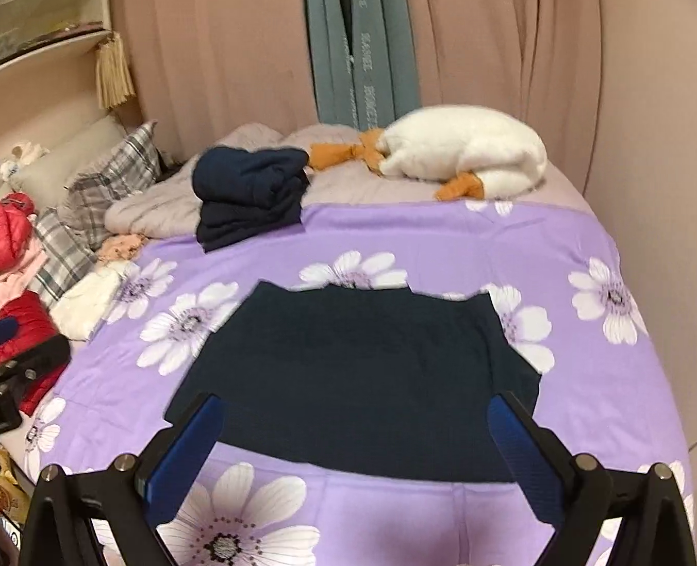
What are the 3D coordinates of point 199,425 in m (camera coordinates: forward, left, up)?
(0.090, 0.051, -0.047)

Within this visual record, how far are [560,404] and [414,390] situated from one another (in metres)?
0.23

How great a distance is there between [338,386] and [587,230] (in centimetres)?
69.8

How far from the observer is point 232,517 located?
303 mm

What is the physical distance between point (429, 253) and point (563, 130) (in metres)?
1.11

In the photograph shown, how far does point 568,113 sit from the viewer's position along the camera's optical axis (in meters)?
1.01

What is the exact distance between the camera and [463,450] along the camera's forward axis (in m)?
0.34

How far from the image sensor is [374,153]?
0.91 m

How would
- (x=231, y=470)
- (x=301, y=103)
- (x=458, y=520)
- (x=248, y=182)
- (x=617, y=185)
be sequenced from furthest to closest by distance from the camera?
1. (x=301, y=103)
2. (x=617, y=185)
3. (x=248, y=182)
4. (x=231, y=470)
5. (x=458, y=520)

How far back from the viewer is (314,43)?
3.469 ft

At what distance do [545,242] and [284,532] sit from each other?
0.76 metres

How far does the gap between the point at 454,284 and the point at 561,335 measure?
232 mm

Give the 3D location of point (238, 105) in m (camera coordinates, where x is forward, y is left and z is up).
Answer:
(1.314, 0.544, 0.883)

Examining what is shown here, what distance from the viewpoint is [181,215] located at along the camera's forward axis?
0.90 meters

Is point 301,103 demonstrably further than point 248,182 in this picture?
Yes

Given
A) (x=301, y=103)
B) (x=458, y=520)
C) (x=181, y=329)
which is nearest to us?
(x=458, y=520)

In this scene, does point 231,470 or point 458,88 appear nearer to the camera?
point 231,470

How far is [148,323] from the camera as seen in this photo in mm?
612

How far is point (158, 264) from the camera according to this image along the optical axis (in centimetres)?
80.0

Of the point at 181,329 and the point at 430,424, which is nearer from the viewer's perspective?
the point at 430,424

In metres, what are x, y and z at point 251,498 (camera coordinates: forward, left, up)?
(0.325, 0.129, -0.275)

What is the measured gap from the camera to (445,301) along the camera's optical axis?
53.5 cm

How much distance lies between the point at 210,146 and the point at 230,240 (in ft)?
3.24
